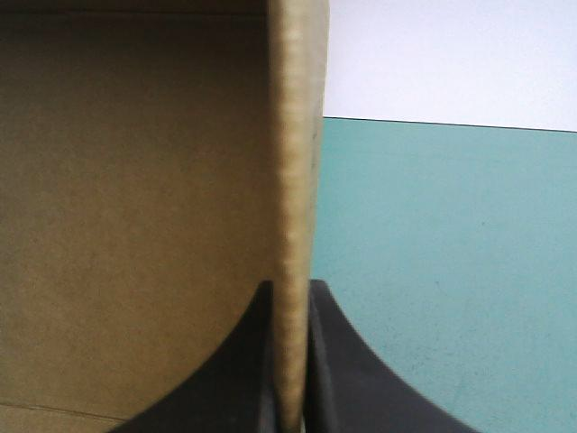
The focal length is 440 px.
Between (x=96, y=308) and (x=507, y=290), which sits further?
(x=507, y=290)

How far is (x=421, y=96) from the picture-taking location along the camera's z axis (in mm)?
587

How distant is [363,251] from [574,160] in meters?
0.279

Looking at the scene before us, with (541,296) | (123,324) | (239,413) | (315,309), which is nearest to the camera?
(239,413)

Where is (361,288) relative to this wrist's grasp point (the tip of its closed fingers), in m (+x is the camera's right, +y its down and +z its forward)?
(0.077, 0.066, 0.350)

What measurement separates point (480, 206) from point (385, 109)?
18.1 centimetres

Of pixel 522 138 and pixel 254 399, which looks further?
pixel 522 138

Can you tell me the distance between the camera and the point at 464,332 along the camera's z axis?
1.430 ft

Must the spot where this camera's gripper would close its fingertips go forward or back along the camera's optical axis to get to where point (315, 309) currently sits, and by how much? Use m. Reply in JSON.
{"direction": "back", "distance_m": 0.022}

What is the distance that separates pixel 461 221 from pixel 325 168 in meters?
0.174

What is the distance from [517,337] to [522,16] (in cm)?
36.3

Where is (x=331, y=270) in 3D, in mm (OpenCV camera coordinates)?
(48, 82, 488)

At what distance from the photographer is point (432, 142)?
573 millimetres

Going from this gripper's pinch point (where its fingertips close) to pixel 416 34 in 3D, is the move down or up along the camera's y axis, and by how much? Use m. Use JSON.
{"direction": "up", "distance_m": 0.232}

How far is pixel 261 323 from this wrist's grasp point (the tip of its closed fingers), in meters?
0.029

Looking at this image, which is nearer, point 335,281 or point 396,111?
point 335,281

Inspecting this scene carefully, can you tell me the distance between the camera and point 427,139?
0.576 m

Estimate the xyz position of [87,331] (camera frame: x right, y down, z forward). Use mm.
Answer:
(-85, 58, 192)

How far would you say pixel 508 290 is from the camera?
45.4cm

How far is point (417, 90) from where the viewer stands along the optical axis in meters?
0.585

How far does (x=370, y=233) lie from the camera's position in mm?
510

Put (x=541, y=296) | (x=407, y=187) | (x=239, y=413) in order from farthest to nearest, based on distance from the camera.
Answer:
1. (x=407, y=187)
2. (x=541, y=296)
3. (x=239, y=413)

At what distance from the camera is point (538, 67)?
0.545 metres

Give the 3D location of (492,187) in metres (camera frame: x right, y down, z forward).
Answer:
(0.240, -0.010, 0.526)

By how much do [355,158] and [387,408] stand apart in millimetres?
519

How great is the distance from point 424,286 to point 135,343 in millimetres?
347

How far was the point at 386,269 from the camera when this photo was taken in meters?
0.481
